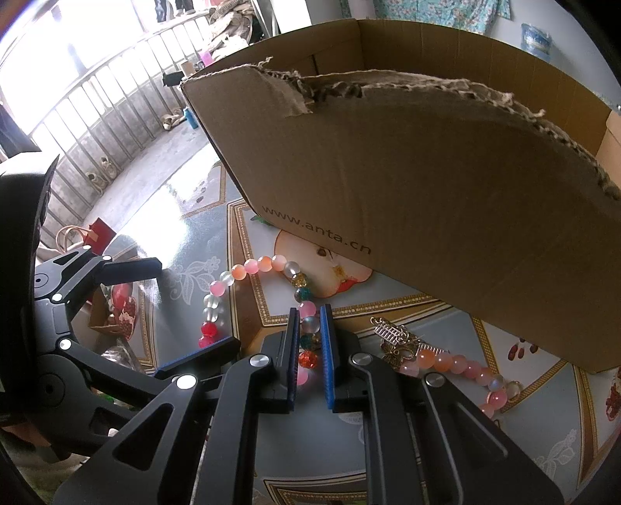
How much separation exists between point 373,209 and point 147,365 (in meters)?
0.18

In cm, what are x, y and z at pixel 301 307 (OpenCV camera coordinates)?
(-0.3, 2.8, 13.3)

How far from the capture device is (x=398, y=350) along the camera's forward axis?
4.32 inches

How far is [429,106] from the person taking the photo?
4.1 cm

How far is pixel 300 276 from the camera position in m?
0.14

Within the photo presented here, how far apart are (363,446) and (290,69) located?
0.751 ft

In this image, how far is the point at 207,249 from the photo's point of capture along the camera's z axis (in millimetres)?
174

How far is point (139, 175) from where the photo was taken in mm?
1393

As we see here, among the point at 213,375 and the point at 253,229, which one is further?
the point at 253,229

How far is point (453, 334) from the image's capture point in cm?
10.6

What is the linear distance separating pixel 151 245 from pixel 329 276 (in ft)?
0.57

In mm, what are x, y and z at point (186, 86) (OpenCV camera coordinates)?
(-55, -78, 78)

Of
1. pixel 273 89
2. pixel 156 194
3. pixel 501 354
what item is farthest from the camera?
pixel 156 194

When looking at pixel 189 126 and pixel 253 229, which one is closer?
pixel 253 229

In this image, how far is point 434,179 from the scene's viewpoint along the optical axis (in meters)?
0.06

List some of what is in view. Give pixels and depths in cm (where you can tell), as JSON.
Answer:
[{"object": "torn cardboard box", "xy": [427, 186], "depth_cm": 6.3}, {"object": "fruit-print tablecloth", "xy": [310, 446], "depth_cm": 9.4}, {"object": "bead necklace", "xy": [248, 267]}]

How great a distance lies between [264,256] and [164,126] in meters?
2.35

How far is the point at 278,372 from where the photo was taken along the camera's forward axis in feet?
0.25
